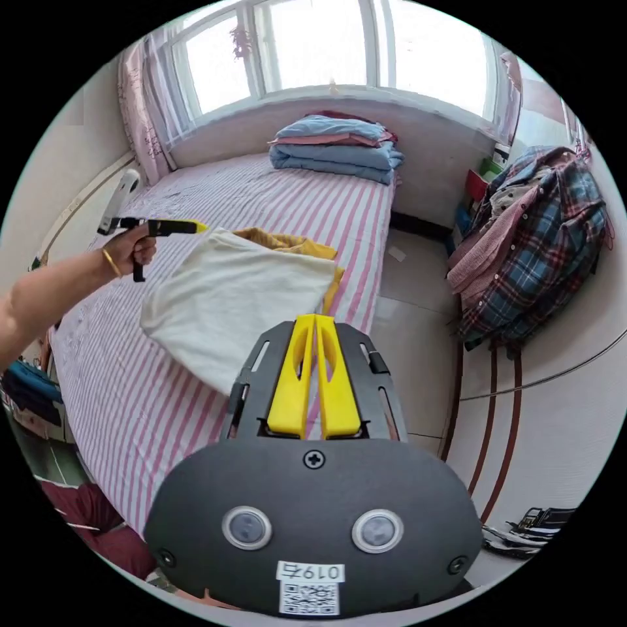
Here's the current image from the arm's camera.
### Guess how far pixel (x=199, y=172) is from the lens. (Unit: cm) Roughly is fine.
111 cm

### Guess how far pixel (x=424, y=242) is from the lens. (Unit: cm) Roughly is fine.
126 cm

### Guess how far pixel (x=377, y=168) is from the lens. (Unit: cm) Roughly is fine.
67 cm

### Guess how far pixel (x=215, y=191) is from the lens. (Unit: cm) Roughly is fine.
81 cm

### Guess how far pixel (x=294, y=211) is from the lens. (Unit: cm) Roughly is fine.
60 cm

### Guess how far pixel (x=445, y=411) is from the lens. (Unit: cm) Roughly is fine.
77 cm

